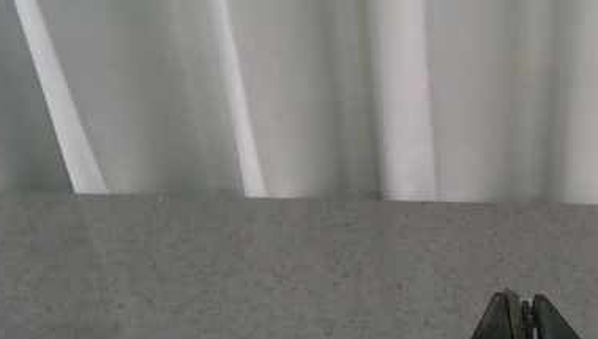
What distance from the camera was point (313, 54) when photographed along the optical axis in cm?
59.7

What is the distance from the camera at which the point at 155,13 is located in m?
0.63

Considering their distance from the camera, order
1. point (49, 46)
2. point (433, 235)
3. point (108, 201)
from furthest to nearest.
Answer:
1. point (108, 201)
2. point (49, 46)
3. point (433, 235)

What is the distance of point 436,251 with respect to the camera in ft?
1.81

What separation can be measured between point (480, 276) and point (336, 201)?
0.17m

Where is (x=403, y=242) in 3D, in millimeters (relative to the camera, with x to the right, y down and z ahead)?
(86, 60, 567)

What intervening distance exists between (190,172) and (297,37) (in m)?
0.19

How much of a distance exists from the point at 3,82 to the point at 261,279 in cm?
32.5

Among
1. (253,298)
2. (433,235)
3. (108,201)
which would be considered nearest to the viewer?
(253,298)

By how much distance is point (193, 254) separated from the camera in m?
0.59

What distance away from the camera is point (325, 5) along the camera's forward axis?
57.9 cm

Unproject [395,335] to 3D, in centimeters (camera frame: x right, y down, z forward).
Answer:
(6.6, 11.3, 47.1)

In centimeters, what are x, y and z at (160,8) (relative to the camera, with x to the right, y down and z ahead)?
(-11.5, -13.8, 62.8)

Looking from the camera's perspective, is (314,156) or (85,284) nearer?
(85,284)

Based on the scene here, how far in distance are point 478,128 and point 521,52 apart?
0.07 metres

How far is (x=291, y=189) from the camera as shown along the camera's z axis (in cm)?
65.5

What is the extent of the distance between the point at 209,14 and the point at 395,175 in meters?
0.21

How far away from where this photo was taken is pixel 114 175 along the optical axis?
0.69 m

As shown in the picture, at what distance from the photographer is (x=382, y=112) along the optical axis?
593 mm

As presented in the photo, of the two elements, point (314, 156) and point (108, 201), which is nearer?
point (314, 156)

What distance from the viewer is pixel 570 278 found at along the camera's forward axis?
492mm
